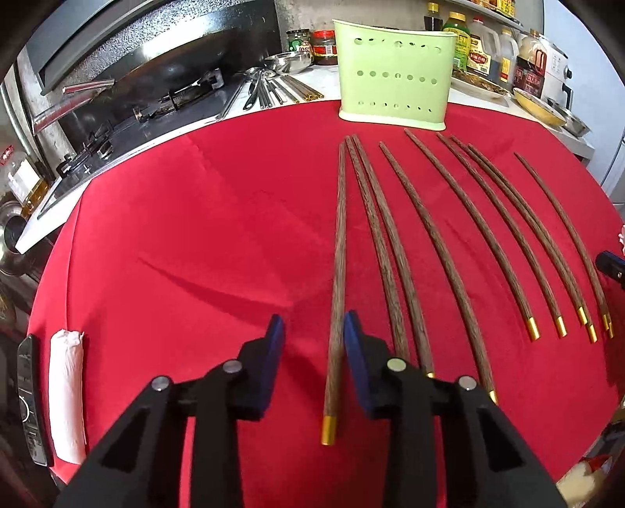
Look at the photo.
The red cloth seen at column 195, row 235 lies at a distance from the spot at pixel column 151, row 349 of about 9.7 cm.
The spot at pixel column 241, row 340 lies at a distance from the spot at pixel column 355, row 373 of about 7.1 cm.
The spot at pixel column 321, row 401 lies at a distance from the spot at pixel column 374, row 390 of about 5.0 cm.
The spot at pixel column 399, row 252 lies at a distance from the spot at pixel column 238, row 115 of about 32.3 cm.
Relative to the camera, the red cloth seen at column 195, row 235 sits at a depth of 18.0 cm.
The spot at pixel column 238, row 115 is at a depth of 31.0 cm.
The spot at pixel column 374, row 390 is at a depth of 6.9 cm.
